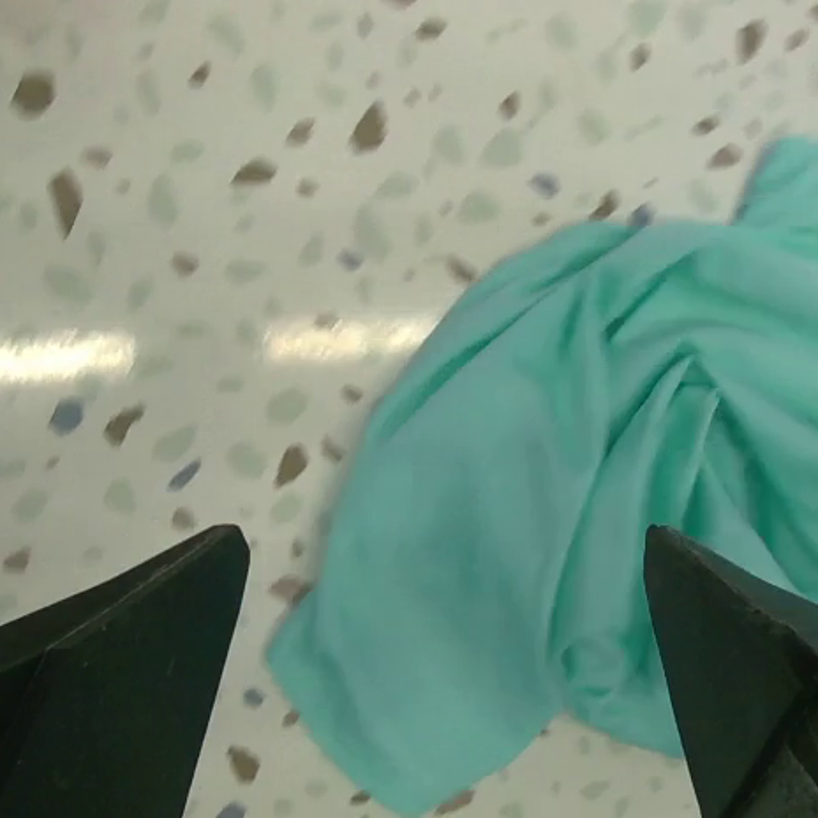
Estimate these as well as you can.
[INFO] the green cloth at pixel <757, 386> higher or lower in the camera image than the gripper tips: higher
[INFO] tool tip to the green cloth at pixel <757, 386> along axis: 16.1 centimetres
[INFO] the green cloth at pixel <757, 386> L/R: right
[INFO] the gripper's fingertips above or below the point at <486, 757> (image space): above
